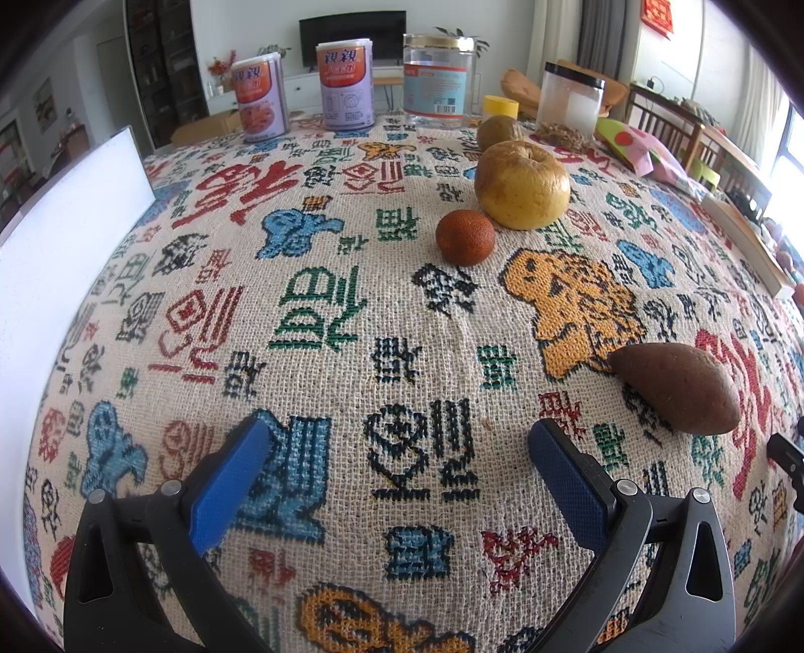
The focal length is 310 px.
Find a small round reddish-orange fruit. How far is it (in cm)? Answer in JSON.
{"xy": [465, 234], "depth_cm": 14.9}
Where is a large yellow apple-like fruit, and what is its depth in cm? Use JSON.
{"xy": [520, 184], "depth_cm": 15.4}
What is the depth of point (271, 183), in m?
0.24
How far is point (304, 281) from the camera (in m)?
0.16
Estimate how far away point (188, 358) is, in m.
0.13
